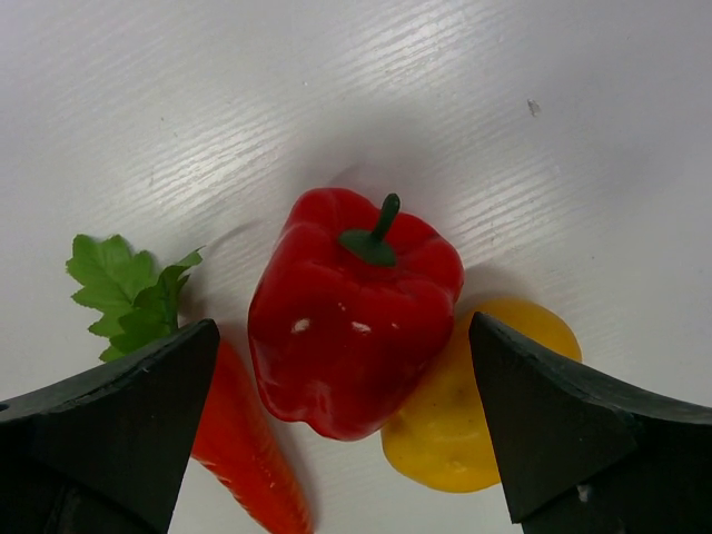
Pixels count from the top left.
Pixel (273, 149): how much farther than pixel (355, 239)? A rough figure will do.

4 cm

Pixel (527, 148): how much farther than pixel (533, 477)? A rough figure will do.

9 cm

Pixel (498, 22): how much farther than pixel (366, 353)? A rough figure will do.

3 cm

Give me the range from the camera to pixel (570, 63). A rough figure will do.

18 cm

dist pixel (570, 63) to pixel (273, 149)? A rough figure will do.

13 cm

